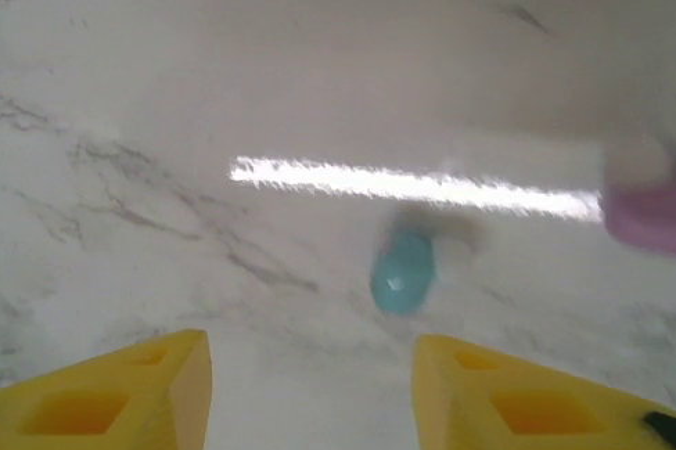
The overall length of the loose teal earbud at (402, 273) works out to 2.3 cm.
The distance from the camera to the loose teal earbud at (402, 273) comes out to 13.3 cm.
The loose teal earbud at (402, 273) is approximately 1.5 cm in width.
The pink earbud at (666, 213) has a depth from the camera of 10.2 cm.
